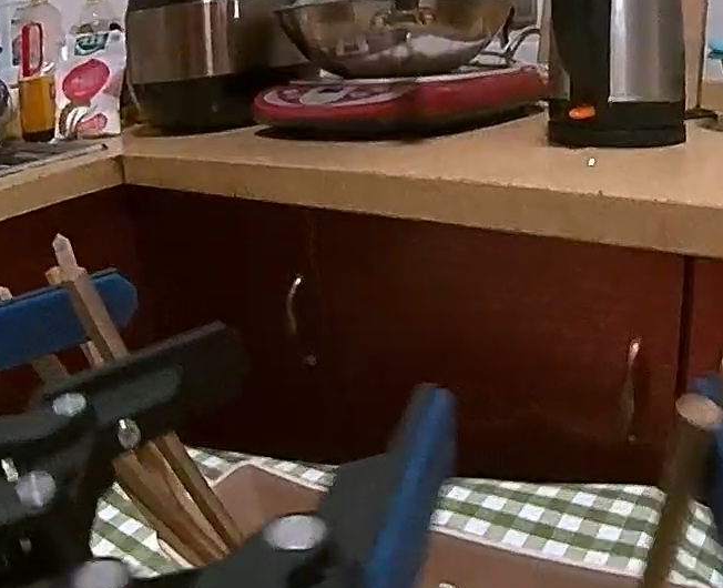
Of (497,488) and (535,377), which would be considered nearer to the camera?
(497,488)

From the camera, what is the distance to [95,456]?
0.410 feet

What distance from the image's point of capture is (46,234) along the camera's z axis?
2.673 ft

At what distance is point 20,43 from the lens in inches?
42.89

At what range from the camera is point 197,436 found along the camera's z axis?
0.979 meters

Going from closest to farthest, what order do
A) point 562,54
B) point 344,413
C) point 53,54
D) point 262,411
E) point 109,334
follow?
point 109,334 → point 562,54 → point 344,413 → point 262,411 → point 53,54

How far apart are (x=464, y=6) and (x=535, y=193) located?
0.378 m

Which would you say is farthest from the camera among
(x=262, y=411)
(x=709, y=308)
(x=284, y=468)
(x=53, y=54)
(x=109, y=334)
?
(x=53, y=54)

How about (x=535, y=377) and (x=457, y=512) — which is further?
(x=535, y=377)

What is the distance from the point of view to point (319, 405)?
772 mm

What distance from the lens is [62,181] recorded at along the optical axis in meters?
0.805

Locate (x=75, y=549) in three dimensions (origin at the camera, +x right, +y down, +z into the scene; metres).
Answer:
(-0.051, 0.042, 0.102)

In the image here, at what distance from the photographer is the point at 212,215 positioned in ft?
2.576

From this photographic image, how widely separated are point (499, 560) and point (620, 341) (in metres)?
0.339

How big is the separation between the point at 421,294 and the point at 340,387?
0.174 metres

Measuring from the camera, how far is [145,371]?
149 mm

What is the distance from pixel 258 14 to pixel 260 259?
0.412 metres

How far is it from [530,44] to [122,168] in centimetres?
67.8

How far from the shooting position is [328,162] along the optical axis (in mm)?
661

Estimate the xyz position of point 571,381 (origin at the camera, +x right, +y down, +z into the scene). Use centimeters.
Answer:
(17.4, 7.5, 55.2)

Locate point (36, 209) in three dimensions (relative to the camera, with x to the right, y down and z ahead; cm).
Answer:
(-41.7, -9.1, 78.1)

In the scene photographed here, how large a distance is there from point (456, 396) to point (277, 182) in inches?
10.75

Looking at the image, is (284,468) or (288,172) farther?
(288,172)
